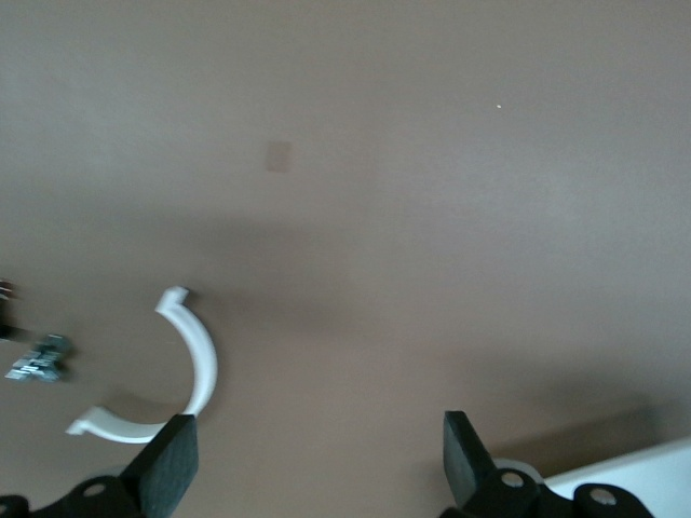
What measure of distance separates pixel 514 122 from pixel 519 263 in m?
0.137

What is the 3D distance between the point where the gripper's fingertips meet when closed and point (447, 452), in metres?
0.049

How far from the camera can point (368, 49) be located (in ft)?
1.285

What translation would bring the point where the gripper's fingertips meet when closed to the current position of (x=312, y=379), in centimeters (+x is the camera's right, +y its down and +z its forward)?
(-2.8, 6.1, 28.0)

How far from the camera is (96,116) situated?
411 millimetres

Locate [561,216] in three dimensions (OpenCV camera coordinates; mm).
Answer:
(209, -46, 408)

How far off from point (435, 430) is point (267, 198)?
0.301 metres

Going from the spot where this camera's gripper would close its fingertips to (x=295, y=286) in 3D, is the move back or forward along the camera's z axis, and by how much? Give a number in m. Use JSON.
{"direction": "forward", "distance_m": 0.265}

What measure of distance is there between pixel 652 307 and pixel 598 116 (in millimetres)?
198

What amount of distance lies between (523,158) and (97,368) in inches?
19.44

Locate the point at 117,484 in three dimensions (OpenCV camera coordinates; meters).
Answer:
(-0.059, 0.057, 0.106)

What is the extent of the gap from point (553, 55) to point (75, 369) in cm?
58.3

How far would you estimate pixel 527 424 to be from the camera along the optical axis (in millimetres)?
442

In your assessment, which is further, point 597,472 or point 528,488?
point 597,472

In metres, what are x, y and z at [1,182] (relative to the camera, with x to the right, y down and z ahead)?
(-0.356, -0.083, 0.425)

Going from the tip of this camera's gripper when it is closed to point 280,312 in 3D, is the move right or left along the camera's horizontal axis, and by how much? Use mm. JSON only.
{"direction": "left", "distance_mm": 61}

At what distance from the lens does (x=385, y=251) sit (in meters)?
0.420

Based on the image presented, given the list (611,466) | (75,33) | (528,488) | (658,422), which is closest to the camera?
(528,488)

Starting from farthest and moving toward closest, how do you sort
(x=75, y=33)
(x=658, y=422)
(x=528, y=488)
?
1. (x=658, y=422)
2. (x=75, y=33)
3. (x=528, y=488)

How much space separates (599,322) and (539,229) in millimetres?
116

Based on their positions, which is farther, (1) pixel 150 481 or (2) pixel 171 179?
(2) pixel 171 179

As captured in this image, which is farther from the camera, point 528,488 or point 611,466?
point 611,466

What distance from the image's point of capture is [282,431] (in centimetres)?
45.4

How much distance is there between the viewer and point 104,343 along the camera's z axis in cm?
44.7

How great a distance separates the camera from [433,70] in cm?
39.2

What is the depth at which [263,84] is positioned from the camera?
0.400 meters

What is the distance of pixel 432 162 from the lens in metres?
0.405
